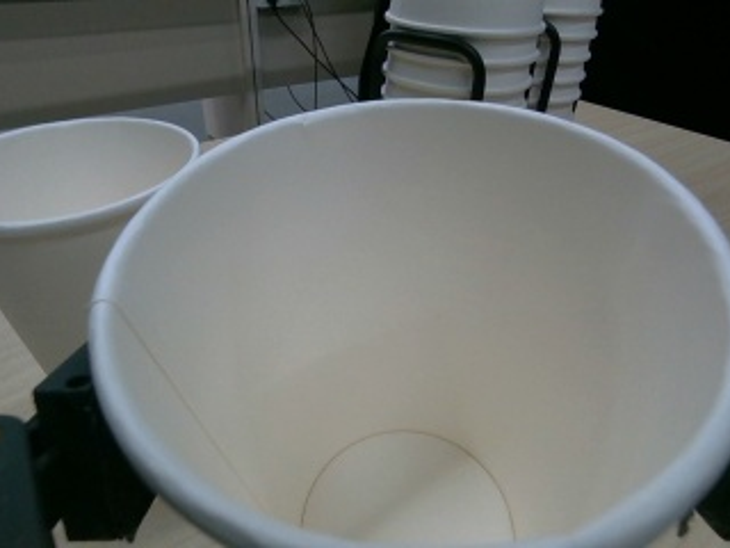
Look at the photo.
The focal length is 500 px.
- pixel 26,391 camera range: 21.7cm
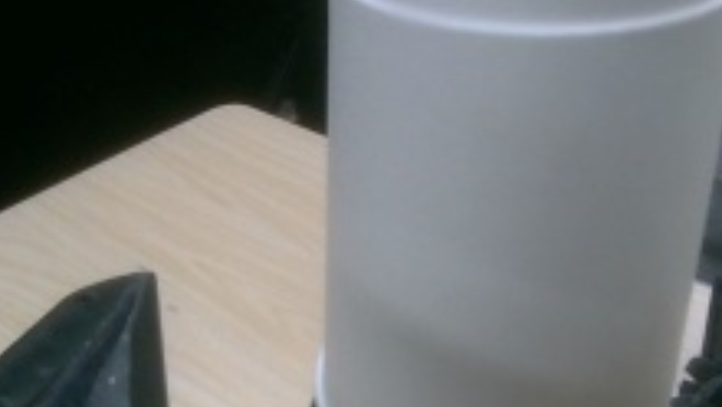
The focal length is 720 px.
- the top cup at pixel 530,198 camera range: 10.9cm
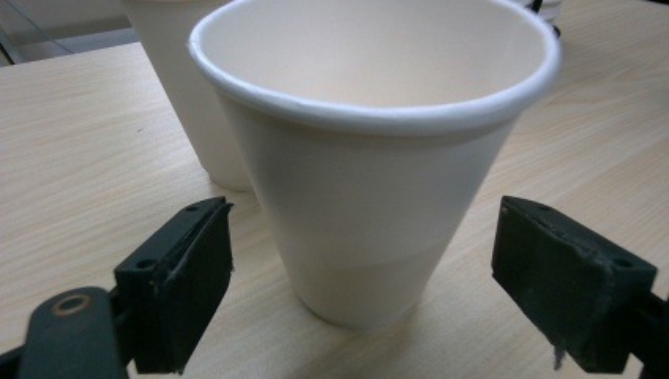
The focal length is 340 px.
- the paper cup at pixel 371,182 camera range: 6.9cm
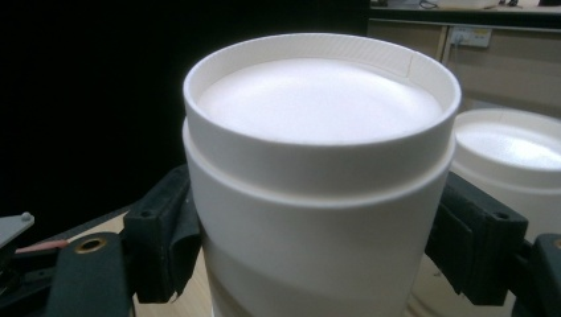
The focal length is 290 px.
- pixel 486,234 camera range: 6.7cm
